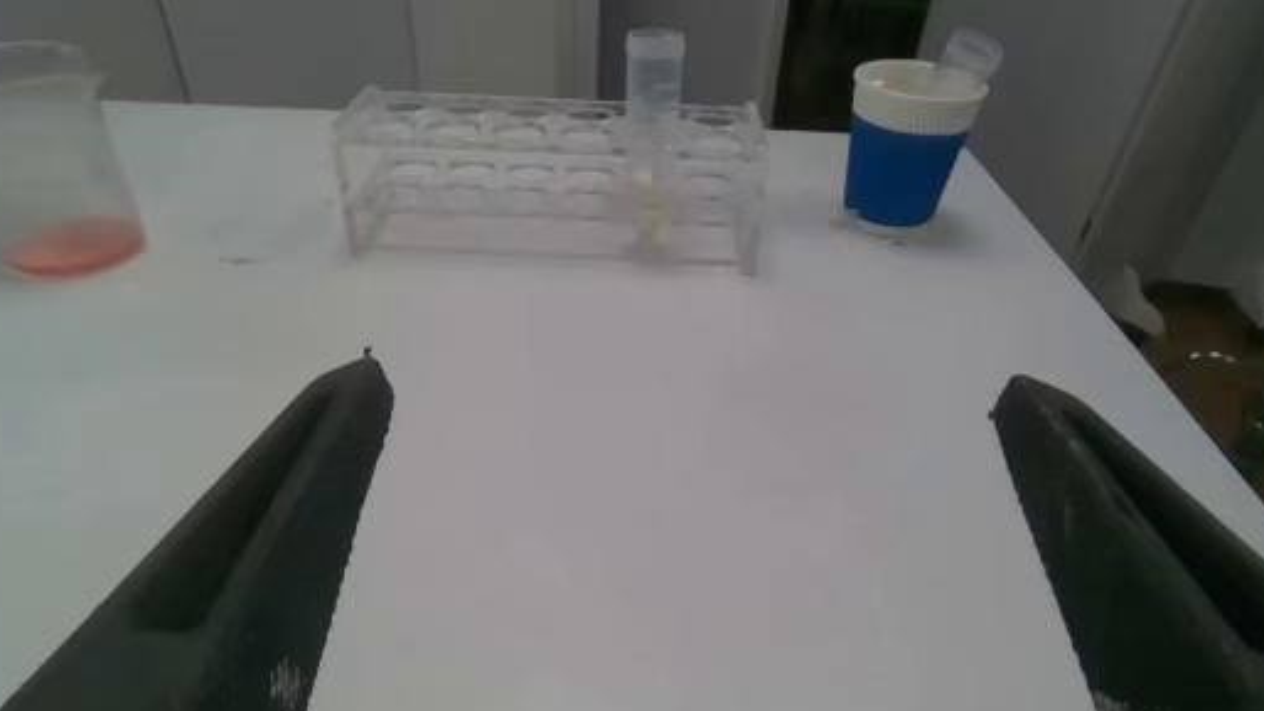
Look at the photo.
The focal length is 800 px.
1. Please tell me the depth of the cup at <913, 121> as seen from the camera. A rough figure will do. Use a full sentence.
The cup at <913, 121> appears at a camera distance of 0.46 m.
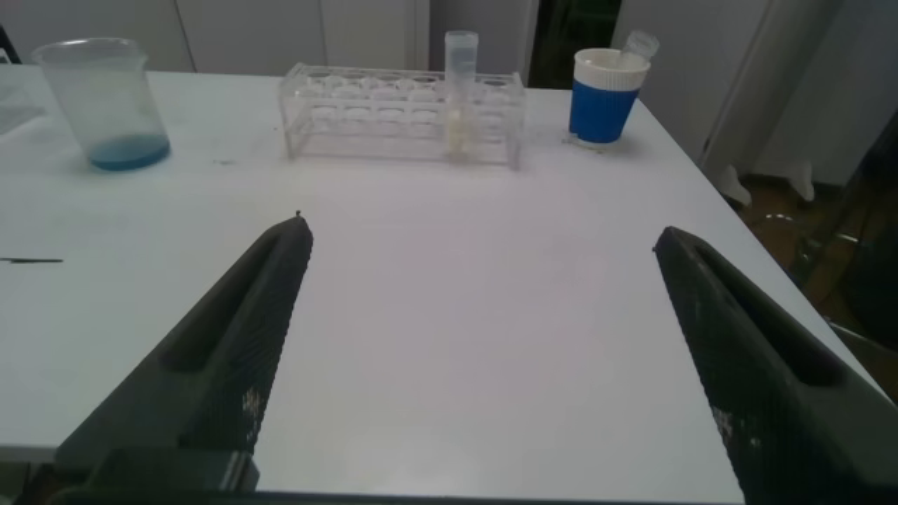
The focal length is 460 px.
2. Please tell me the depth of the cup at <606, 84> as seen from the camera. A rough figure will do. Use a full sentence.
The cup at <606, 84> appears at a camera distance of 0.46 m.
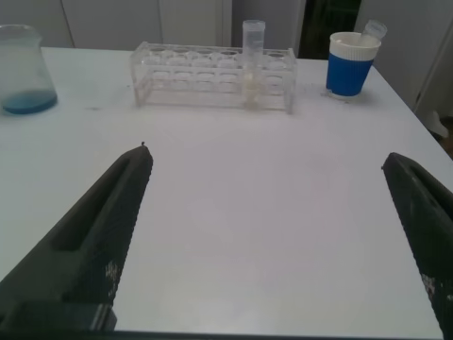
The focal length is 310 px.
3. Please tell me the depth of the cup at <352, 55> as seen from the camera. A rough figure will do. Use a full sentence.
The cup at <352, 55> appears at a camera distance of 0.46 m.
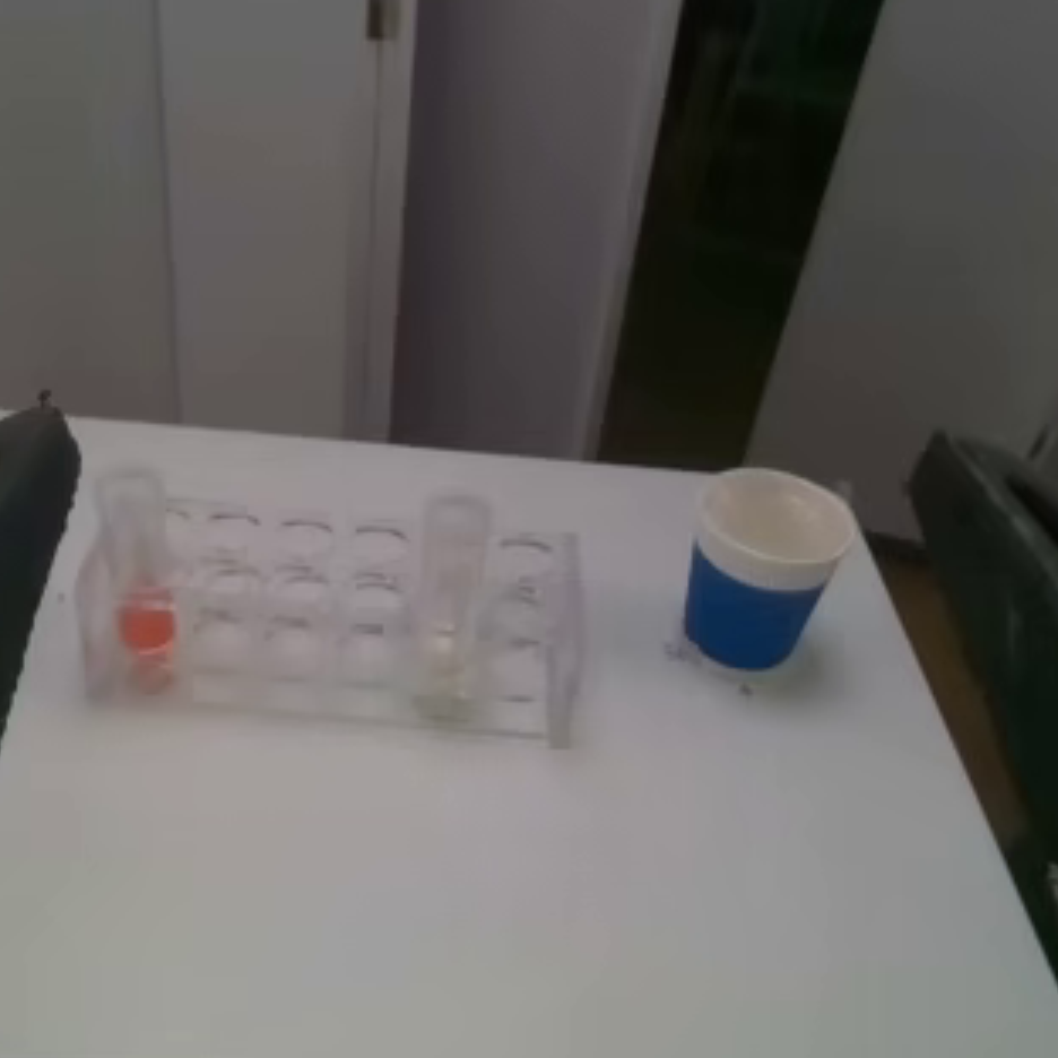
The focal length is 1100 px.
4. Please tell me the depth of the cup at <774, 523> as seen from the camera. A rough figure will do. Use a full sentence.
The cup at <774, 523> appears at a camera distance of 0.56 m.
